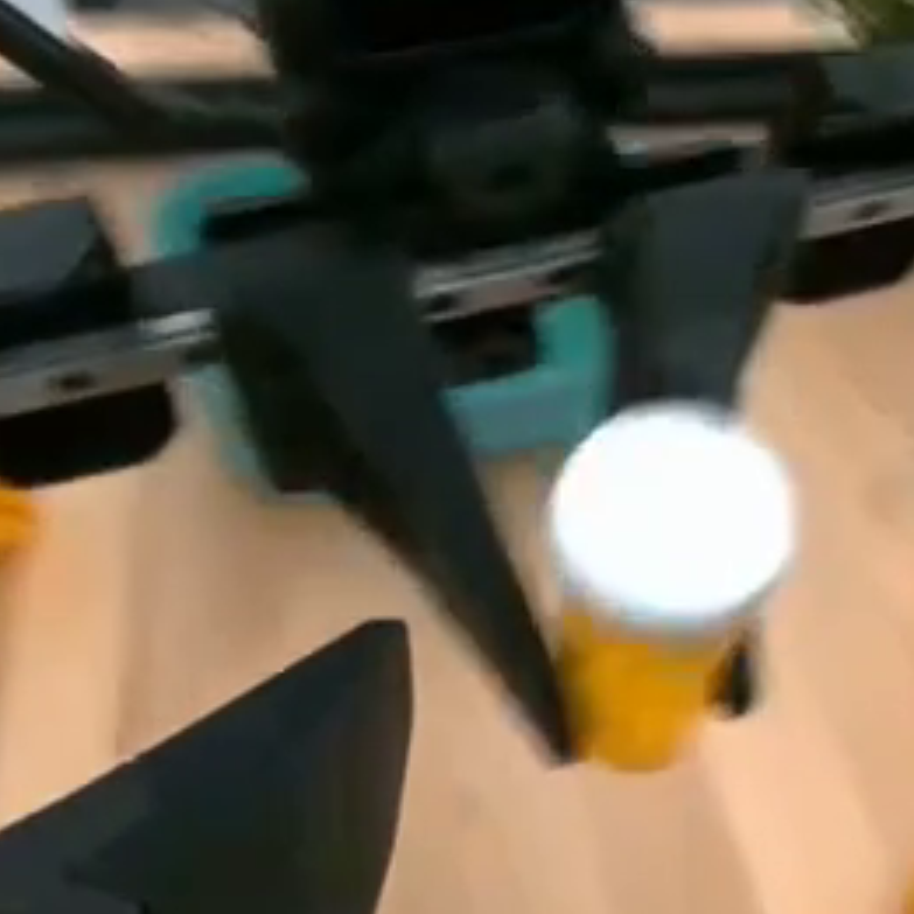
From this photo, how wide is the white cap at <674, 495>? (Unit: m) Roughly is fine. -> 0.03
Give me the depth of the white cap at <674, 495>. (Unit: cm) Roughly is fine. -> 13
